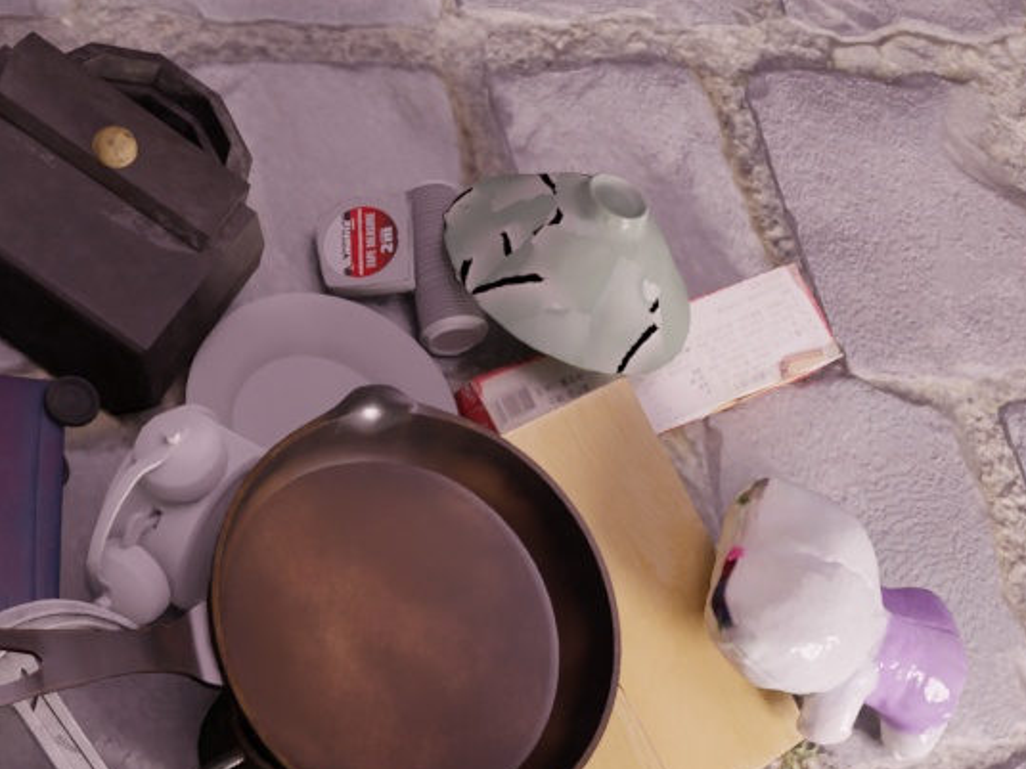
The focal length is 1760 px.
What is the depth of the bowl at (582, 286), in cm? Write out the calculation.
Edges: (455, 274), (681, 274)
True size ~ 13.8 cm
Size in pixels = 681 - 455 = 226 px
Distance = focal length * true size / size in pixels = 1760 * 13.8 / 226 = 107.5 cm
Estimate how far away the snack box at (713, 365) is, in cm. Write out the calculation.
Edges: (470, 419), (812, 296)
True size ~ 23.4 cm
Size in pixels = sqrt((812 - 470)**2 + (419 - 296)**2) = 363 px
Distance = focal length * true size / size in pixels = 1760 * 23.4 / 363 = 113.5 cm
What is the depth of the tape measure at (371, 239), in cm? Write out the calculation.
Edges: (365, 197), (364, 297)
True size ~ 6.2 cm
Size in pixels = sqrt((365 - 364)**2 + (297 - 197)**2) = 100 px
Distance = focal length * true size / size in pixels = 1760 * 6.2 / 100 = 109.1 cm
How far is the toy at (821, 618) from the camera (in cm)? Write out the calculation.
Edges: (722, 523), (944, 733)
True size ~ 18.2 cm
Size in pixels = sqrt((944 - 722)**2 + (733 - 523)**2) = 306 px
Distance = focal length * true size / size in pixels = 1760 * 18.2 / 306 = 104.7 cm
